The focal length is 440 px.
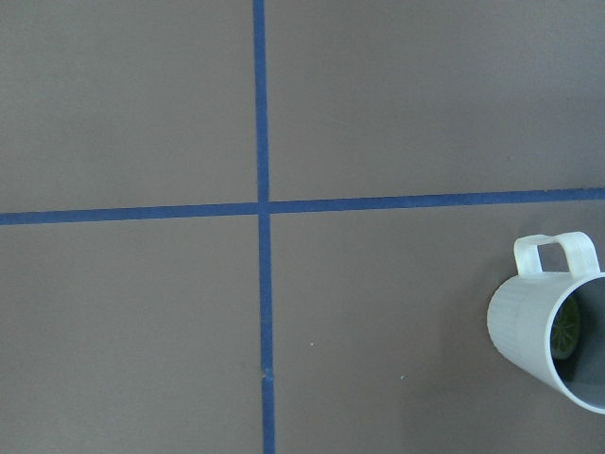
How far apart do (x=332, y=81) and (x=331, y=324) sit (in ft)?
0.670

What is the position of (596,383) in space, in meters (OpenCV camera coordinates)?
(0.210, 0.110, 0.312)

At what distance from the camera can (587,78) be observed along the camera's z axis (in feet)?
1.210

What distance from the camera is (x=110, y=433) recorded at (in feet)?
1.183

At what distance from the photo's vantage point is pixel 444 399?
35.9cm

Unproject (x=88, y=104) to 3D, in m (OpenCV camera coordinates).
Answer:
(-0.183, -0.107, 0.374)

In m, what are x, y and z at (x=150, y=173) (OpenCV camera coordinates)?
(-0.128, -0.047, 0.371)

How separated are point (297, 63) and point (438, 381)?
0.290m

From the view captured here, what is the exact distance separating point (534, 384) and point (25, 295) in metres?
0.428

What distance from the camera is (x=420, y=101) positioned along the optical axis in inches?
14.59

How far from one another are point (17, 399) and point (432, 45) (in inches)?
17.99

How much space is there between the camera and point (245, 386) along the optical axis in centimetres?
36.1

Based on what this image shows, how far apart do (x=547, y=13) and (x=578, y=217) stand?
17.5cm

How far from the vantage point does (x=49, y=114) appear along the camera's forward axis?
0.375m

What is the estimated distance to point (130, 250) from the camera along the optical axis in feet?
1.208

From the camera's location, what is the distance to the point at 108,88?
37.5cm

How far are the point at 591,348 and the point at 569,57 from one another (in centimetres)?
23.9

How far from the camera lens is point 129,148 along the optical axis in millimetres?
372
